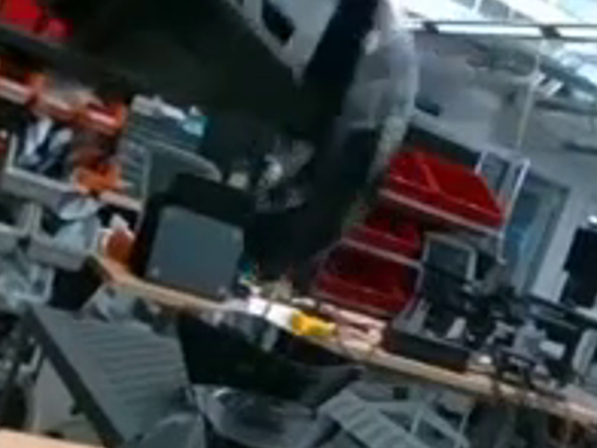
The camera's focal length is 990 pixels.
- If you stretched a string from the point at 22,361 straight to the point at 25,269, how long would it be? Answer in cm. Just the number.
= 21.9
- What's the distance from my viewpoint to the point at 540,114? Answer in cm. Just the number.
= 511.3
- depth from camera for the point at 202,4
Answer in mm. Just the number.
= 331
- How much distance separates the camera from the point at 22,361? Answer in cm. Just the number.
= 221.5
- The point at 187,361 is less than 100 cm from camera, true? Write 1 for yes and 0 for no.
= 1
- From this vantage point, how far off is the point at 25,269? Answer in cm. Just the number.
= 215.8
